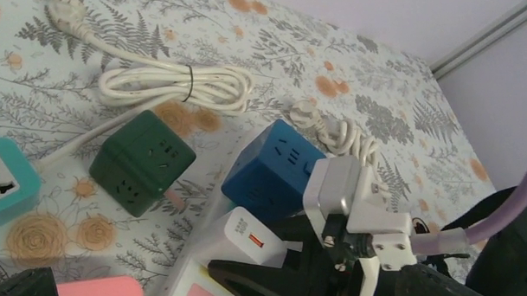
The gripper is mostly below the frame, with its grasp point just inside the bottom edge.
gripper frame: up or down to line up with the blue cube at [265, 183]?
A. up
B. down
B

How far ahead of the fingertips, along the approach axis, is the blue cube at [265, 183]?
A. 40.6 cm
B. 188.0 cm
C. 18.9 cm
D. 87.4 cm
C

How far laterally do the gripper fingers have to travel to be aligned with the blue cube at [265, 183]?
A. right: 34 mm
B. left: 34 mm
A

